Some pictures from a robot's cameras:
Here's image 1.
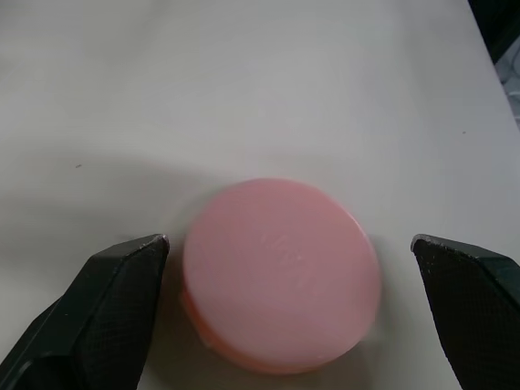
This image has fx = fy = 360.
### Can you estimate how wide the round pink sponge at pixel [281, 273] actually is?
5.1 cm

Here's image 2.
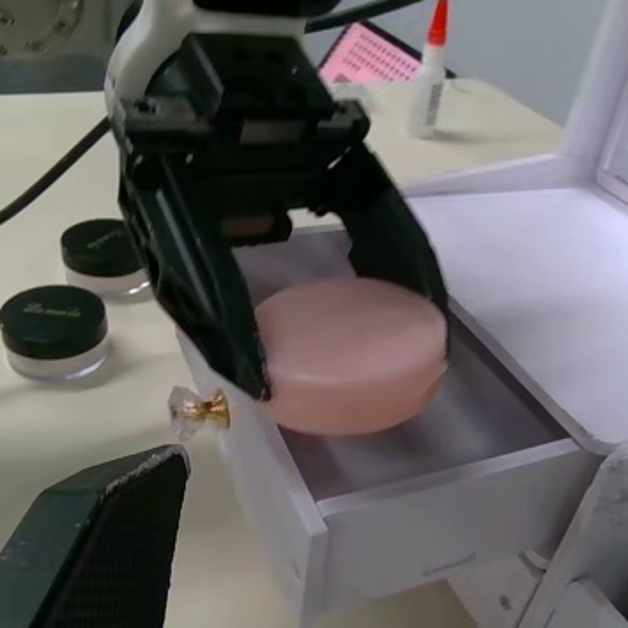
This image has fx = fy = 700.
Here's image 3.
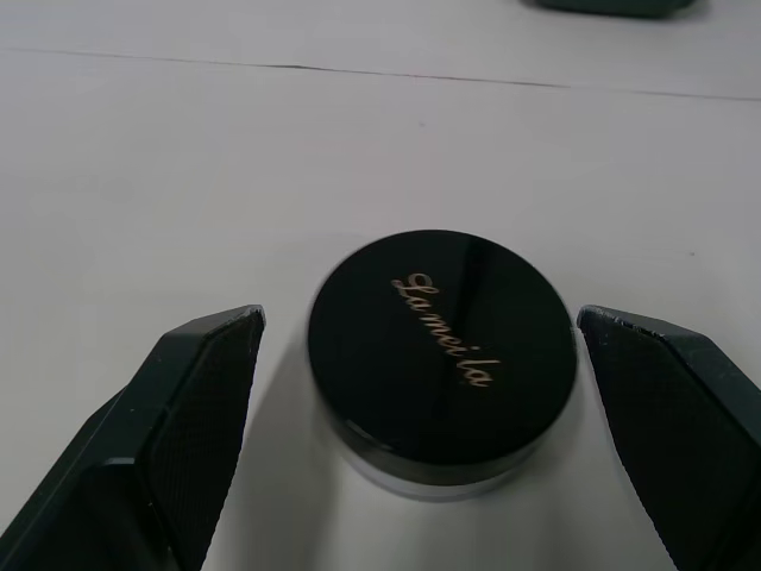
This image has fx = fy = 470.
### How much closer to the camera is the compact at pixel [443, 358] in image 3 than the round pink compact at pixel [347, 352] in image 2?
8.1 cm

